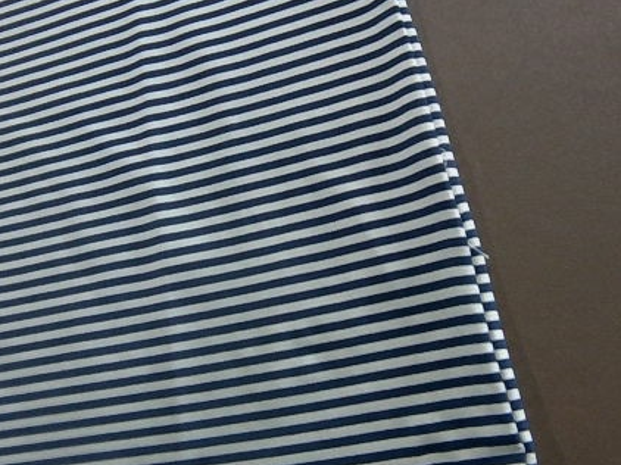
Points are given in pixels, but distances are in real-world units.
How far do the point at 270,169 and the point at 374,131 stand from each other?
42 millimetres

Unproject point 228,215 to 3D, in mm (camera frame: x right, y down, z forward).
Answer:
(-31, -7, 261)

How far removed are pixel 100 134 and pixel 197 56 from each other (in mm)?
52

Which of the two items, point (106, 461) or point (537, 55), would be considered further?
point (106, 461)

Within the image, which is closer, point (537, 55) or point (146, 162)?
point (537, 55)

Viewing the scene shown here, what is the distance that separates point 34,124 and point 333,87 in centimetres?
13.4

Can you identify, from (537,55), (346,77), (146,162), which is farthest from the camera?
(146,162)

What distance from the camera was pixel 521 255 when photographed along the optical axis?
22.3cm

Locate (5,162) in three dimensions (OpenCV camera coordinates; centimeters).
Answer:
(-13.0, -3.0, 30.1)

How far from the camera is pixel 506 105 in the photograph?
233 millimetres

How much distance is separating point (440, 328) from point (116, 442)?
127 mm

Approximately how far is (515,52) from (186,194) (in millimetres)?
135

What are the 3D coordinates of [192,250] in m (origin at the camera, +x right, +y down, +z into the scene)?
(-0.044, 0.007, 0.262)

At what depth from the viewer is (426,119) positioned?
0.236 meters

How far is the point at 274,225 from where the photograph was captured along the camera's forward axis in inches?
9.99

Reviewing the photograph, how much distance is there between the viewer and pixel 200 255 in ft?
0.857

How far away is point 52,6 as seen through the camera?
1.015 feet

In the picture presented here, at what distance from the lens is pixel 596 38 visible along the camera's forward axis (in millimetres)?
226

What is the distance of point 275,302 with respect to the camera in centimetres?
24.8

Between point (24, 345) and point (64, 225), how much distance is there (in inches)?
1.93

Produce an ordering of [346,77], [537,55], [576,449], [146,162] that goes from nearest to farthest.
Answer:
1. [576,449]
2. [537,55]
3. [346,77]
4. [146,162]

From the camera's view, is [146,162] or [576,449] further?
[146,162]

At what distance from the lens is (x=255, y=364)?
24.7cm
